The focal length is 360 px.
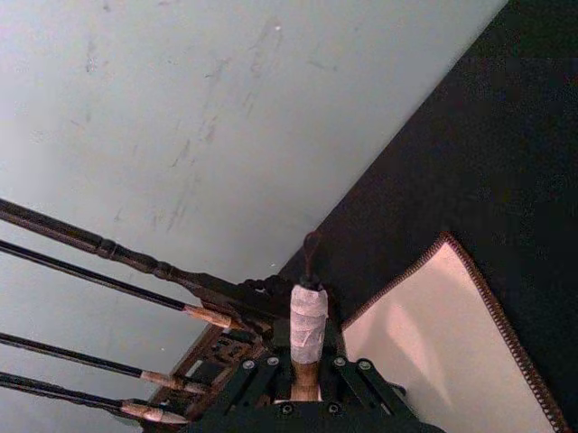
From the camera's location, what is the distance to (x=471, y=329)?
204mm

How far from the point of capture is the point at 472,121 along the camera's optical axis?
0.27 m

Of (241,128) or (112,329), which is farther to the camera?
(112,329)

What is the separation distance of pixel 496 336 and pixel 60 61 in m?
0.40

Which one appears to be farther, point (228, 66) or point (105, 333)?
point (105, 333)

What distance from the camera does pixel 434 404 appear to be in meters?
0.20

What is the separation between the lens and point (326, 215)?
43.8 cm

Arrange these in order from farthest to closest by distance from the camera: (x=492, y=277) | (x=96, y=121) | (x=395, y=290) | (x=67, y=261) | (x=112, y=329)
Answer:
1. (x=112, y=329)
2. (x=67, y=261)
3. (x=96, y=121)
4. (x=395, y=290)
5. (x=492, y=277)

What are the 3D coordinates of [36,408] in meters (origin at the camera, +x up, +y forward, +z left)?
(-0.411, 0.757, 0.537)

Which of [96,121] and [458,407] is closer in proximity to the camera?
[458,407]

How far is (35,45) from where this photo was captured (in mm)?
307

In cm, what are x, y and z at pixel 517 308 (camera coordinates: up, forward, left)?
(-4.9, 18.8, -12.3)

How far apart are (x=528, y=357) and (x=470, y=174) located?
0.13m

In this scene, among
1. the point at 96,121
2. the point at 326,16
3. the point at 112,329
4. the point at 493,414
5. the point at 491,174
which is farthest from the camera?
the point at 112,329

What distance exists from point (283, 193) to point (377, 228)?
0.13m

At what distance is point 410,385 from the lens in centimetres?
22.5

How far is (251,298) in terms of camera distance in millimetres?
280

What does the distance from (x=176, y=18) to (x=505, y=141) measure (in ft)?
0.90

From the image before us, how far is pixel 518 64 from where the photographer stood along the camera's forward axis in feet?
0.83

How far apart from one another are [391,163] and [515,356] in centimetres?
21.3

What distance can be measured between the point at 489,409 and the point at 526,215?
108 millimetres

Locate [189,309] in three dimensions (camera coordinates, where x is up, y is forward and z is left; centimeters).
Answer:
(-7.0, 26.6, 7.3)

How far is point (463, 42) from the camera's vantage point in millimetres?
315
